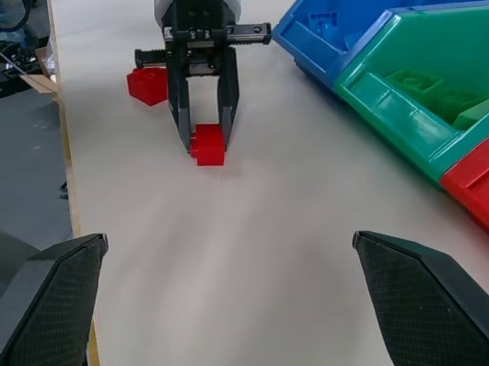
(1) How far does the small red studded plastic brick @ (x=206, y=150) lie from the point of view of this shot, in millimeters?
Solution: 251 millimeters
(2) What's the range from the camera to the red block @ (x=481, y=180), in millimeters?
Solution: 197 millimeters
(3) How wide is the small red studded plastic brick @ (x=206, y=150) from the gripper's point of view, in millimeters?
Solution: 23 millimeters
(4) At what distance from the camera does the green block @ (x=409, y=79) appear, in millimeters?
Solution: 271 millimeters
